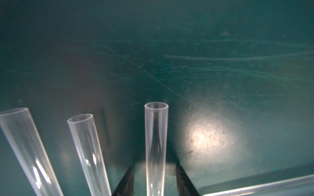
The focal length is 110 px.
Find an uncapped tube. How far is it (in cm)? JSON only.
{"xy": [156, 136], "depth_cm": 7.8}
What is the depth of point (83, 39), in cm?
6.8
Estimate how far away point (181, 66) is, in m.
0.069
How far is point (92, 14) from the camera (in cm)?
6.4
